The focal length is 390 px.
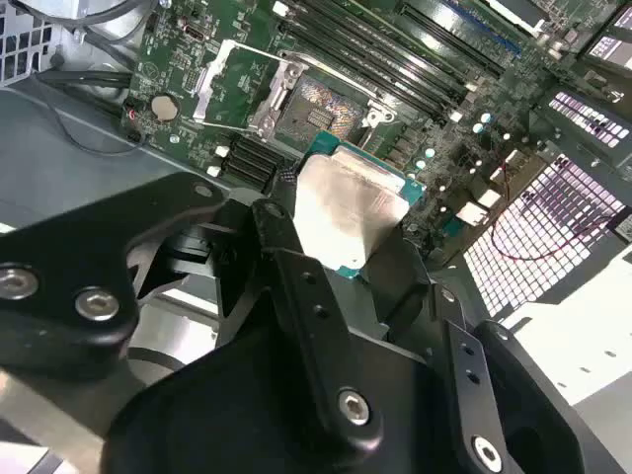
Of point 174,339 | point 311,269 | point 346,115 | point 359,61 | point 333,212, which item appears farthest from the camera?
point 174,339

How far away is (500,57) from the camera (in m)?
0.28

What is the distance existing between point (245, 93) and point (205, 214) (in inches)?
9.22

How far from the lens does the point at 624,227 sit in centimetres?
21.9

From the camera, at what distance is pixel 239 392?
0.06m

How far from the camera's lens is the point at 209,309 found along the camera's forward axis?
234 millimetres

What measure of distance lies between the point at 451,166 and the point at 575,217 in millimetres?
108

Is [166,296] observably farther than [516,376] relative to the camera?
Yes

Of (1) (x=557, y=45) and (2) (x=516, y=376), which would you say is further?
(1) (x=557, y=45)

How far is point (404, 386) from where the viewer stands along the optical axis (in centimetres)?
8.1

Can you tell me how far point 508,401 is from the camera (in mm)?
99

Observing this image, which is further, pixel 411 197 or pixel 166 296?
pixel 166 296

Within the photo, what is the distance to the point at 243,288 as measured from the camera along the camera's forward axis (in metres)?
0.10

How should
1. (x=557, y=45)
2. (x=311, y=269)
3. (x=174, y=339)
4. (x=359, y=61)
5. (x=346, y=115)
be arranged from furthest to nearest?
(x=174, y=339) → (x=346, y=115) → (x=359, y=61) → (x=557, y=45) → (x=311, y=269)

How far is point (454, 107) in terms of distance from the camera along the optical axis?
29.8 cm

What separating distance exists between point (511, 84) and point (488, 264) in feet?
0.46

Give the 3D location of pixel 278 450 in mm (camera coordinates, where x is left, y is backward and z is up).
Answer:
(5, -59, -33)

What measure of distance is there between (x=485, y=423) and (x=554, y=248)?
0.744 ft

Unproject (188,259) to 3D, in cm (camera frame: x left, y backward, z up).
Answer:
(3.4, -10.5, -0.6)

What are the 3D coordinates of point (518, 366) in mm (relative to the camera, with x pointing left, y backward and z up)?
(-53, -100, -34)

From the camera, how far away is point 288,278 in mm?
83

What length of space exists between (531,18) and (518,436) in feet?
0.91
